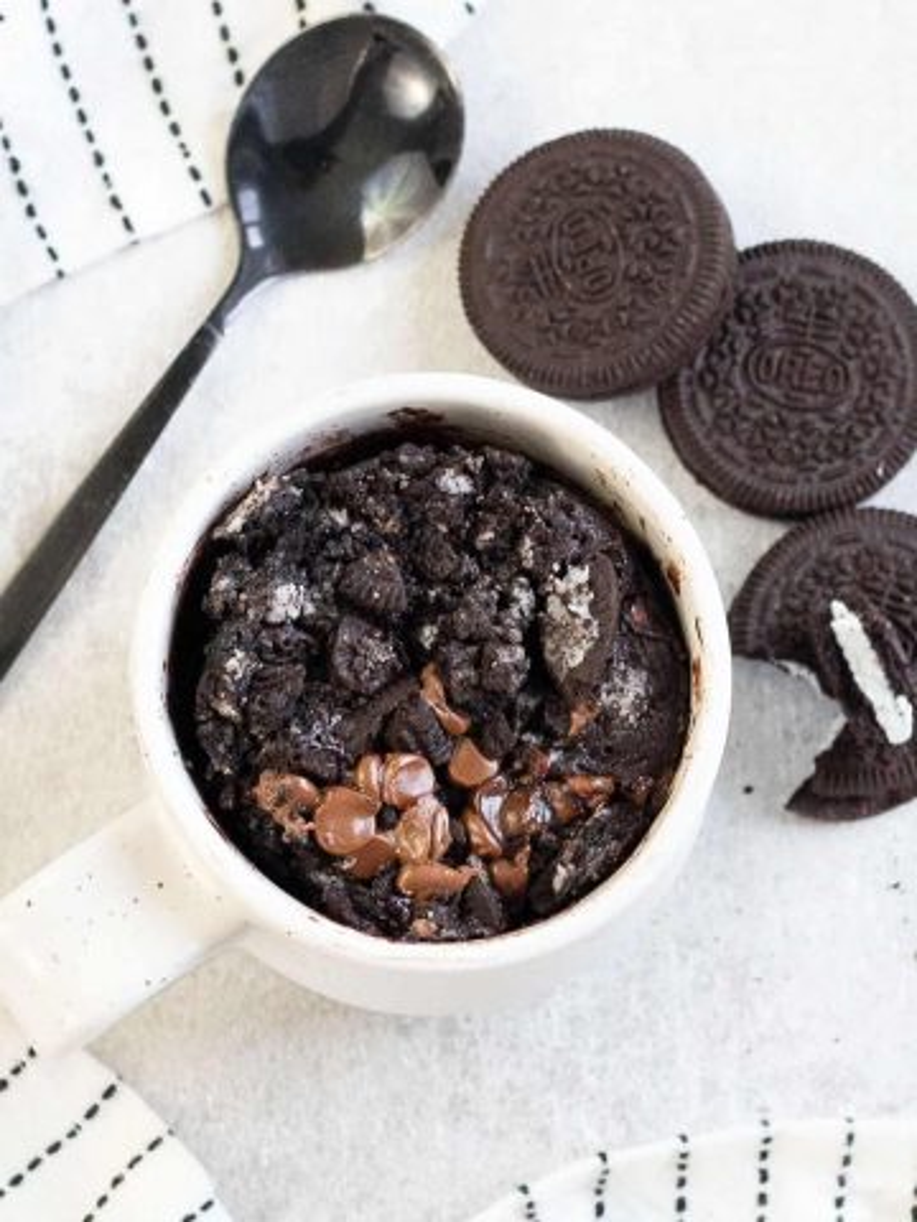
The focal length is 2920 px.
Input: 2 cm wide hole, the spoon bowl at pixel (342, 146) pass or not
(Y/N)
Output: N
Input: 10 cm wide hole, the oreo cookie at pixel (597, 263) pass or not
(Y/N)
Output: Y
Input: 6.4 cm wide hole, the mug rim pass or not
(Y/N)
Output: N
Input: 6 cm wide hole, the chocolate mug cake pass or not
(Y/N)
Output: N
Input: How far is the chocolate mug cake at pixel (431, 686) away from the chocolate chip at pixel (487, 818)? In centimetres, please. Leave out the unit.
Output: 2.0
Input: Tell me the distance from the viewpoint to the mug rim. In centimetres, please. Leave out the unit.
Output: 42.5
